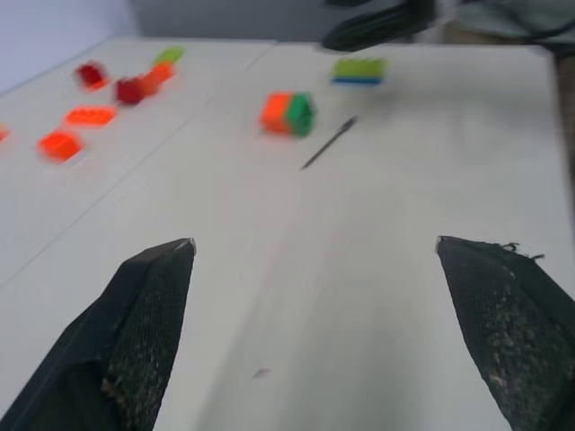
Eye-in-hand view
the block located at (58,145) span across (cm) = 4.1
